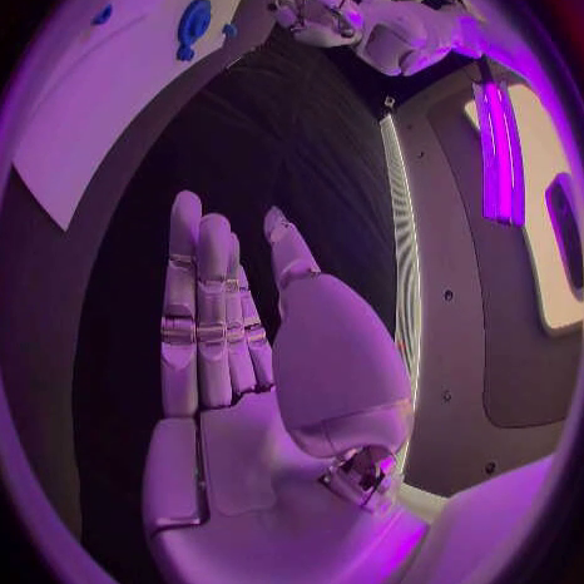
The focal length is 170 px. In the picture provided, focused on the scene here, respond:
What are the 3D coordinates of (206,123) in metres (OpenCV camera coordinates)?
(-0.354, -0.568, 0.516)

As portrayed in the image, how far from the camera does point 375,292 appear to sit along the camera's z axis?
1.040 m

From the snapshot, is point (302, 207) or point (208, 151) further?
point (302, 207)

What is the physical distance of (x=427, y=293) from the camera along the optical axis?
3.672ft

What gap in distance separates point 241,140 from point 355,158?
3.294ft

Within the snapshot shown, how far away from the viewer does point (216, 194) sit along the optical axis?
52.3 cm

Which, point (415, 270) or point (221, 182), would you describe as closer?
point (221, 182)

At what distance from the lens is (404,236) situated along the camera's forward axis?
1.329 metres

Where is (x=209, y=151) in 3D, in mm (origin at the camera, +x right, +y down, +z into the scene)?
(-313, -438, 519)

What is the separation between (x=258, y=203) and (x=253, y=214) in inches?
1.97

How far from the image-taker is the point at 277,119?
748mm

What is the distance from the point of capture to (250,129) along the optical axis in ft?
2.088

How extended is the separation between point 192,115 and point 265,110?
0.401 metres

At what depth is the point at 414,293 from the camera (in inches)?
46.20

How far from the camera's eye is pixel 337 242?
2.863 ft

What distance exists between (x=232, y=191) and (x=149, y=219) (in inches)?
11.86

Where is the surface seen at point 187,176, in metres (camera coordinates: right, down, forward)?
(-0.360, -0.324, 0.465)

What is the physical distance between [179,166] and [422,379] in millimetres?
1713

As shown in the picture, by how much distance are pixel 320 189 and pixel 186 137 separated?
2.222 ft

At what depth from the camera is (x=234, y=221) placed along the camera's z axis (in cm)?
55.5

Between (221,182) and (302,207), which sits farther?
(302,207)

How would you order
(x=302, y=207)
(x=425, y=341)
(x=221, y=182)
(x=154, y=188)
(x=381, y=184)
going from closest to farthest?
(x=154, y=188) → (x=221, y=182) → (x=302, y=207) → (x=425, y=341) → (x=381, y=184)

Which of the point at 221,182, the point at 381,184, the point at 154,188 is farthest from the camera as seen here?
the point at 381,184
